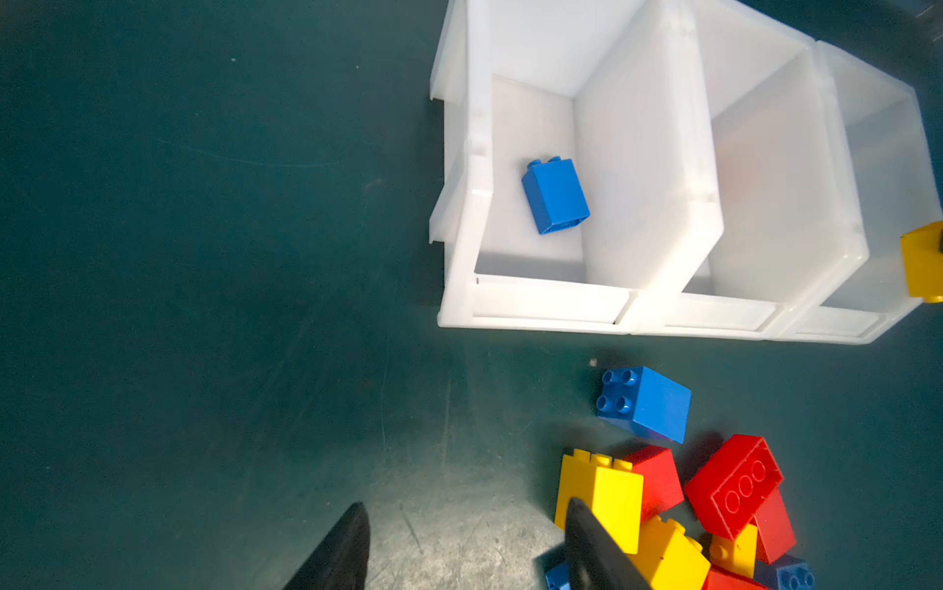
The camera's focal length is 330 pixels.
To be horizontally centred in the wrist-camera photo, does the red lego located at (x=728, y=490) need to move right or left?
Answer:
left
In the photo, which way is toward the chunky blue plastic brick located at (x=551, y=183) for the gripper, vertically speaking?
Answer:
up
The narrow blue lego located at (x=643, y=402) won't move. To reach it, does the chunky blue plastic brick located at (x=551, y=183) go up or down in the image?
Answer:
down
